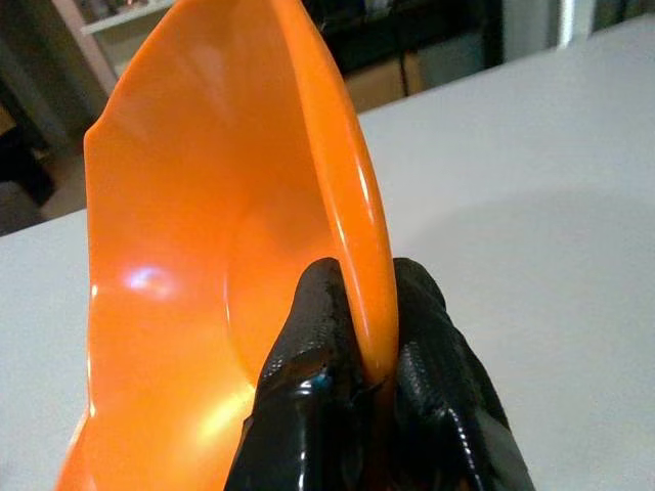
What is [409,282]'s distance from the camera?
7.4 centimetres

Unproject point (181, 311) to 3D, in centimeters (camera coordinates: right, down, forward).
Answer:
(-6.9, 3.3, 19.7)

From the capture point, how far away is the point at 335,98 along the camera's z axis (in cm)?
7.1

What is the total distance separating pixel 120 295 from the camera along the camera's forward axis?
0.198 m

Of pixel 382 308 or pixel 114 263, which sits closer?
pixel 382 308

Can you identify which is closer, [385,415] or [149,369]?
[385,415]

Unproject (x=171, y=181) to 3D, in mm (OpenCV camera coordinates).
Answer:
(-70, -27, 186)

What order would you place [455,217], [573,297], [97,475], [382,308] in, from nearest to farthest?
[382,308] < [97,475] < [573,297] < [455,217]

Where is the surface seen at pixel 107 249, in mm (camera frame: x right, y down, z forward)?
(-103, 3, 195)

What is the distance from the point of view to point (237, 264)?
18.5 cm

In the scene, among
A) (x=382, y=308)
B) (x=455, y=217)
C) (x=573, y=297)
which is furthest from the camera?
(x=455, y=217)

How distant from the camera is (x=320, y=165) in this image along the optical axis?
0.227 feet

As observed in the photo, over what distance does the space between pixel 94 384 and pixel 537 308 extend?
27.0 centimetres

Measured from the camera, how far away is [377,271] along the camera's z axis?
6.4cm

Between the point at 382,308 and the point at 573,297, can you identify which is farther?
the point at 573,297

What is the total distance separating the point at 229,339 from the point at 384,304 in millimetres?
140

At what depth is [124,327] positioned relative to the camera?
196 mm

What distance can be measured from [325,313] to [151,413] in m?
0.155

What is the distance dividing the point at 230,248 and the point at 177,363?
5.9 cm

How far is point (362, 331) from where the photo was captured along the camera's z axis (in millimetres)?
63

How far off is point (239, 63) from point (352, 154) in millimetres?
82

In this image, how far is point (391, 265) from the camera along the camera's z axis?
0.065 meters

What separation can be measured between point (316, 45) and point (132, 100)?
12.3 cm
